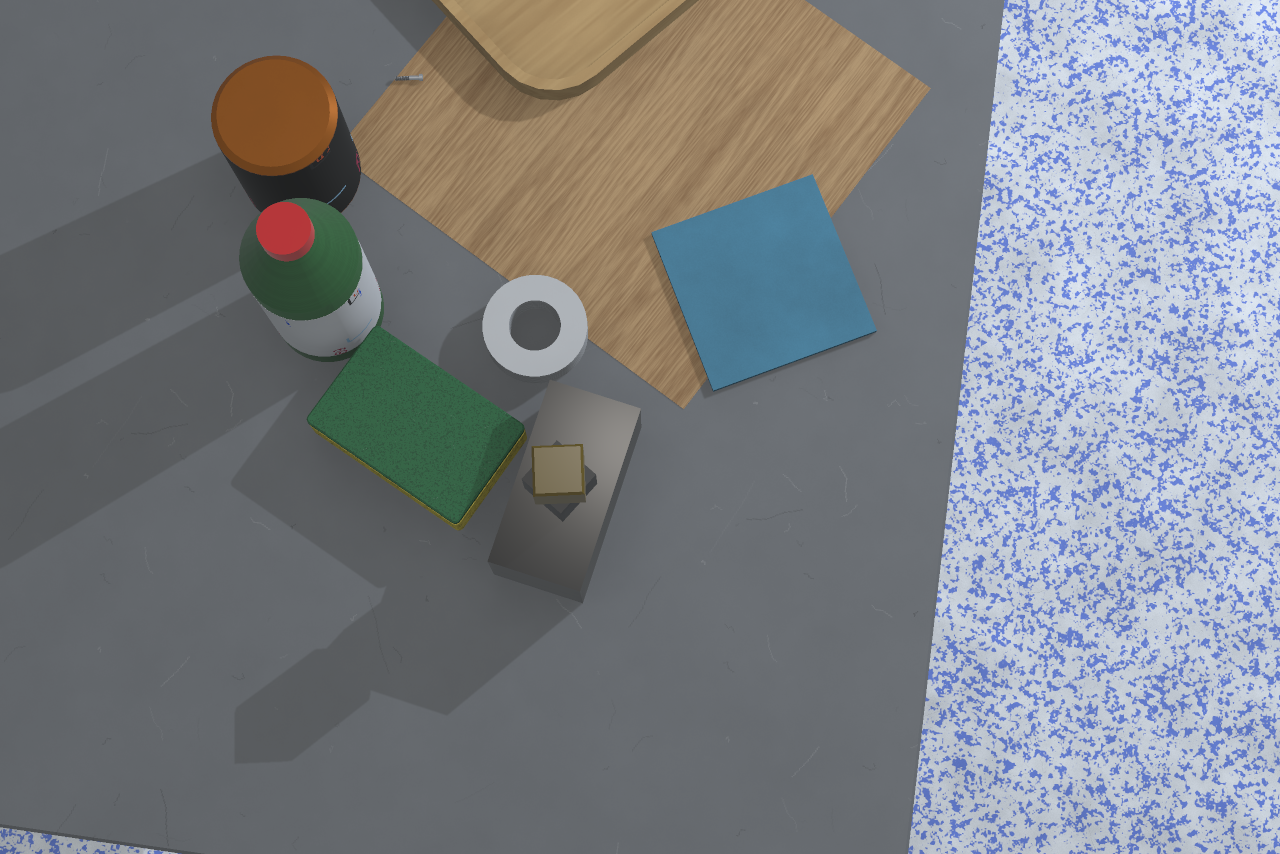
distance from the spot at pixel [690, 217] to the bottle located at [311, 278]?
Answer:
0.27 meters
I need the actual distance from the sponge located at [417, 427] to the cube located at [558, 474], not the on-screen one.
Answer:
0.13 meters
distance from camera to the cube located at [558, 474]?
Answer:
1.16 meters
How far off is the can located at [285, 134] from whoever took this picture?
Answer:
1.21 meters
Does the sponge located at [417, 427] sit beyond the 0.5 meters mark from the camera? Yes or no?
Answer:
yes
